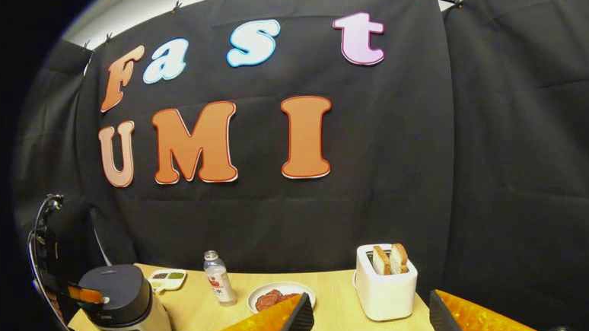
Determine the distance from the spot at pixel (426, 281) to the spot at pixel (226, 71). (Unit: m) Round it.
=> ~1.24 m
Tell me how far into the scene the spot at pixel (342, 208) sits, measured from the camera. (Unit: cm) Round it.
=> ~82 cm
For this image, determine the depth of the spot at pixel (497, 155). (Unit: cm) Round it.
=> ~58 cm
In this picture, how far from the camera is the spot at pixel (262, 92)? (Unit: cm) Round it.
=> ~82 cm
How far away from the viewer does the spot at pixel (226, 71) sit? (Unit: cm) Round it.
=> ~83 cm
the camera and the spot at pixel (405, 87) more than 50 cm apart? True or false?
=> True
